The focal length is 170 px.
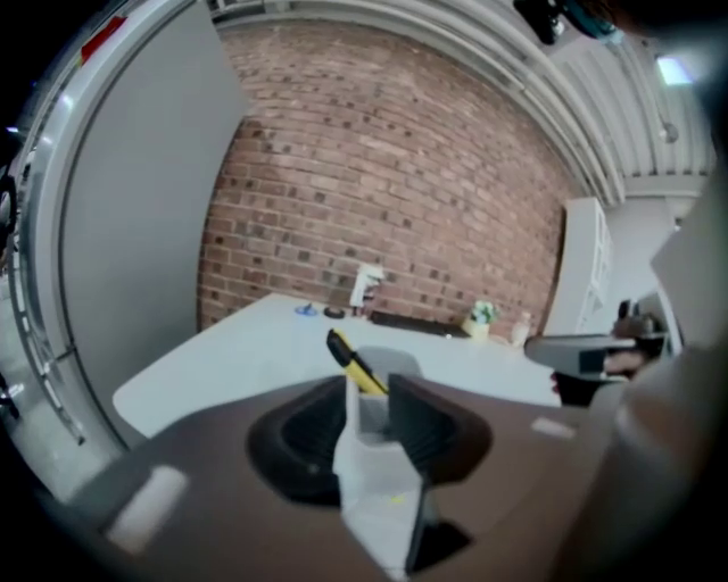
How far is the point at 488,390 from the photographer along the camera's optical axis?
0.307 meters

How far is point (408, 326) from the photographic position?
58.5cm

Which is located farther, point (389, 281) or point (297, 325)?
point (389, 281)

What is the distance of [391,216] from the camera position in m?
0.636

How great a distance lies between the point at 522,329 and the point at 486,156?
2.897 ft

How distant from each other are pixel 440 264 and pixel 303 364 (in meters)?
0.664

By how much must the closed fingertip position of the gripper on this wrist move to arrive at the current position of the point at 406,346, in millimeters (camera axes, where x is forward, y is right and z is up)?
(346, 106, -101)

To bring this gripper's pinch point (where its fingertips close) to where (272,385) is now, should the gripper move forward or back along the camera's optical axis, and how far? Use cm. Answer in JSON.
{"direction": "forward", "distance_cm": 9.8}

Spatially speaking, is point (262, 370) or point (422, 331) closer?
point (262, 370)

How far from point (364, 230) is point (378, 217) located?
7.3 centimetres

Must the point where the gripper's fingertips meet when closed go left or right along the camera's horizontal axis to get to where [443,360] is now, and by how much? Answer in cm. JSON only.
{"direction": "right", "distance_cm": 19.8}

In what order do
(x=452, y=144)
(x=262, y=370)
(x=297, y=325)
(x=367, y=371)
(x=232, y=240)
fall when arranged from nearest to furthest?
(x=367, y=371) → (x=262, y=370) → (x=297, y=325) → (x=232, y=240) → (x=452, y=144)

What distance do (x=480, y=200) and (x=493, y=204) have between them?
93 mm

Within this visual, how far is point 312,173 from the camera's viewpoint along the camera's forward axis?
553 mm

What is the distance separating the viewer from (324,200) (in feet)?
1.911

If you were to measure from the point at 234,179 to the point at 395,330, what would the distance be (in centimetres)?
83.3

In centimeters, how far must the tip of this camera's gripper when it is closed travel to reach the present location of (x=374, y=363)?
11.1

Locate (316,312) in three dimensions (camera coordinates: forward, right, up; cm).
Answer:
(52.7, -15.4, -6.7)

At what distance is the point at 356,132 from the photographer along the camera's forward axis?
1.779ft

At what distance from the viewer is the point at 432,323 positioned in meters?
0.681

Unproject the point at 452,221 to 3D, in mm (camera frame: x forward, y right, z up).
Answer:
(682, 383, 310)

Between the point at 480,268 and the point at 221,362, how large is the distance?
3.245 ft

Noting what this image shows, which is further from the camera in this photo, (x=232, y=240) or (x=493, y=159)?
(x=493, y=159)

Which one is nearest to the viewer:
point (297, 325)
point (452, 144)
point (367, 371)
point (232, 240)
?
point (367, 371)

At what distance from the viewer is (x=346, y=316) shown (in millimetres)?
569

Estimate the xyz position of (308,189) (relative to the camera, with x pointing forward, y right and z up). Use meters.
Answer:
(0.564, -0.210, 0.377)

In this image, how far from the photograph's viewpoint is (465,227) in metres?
0.700
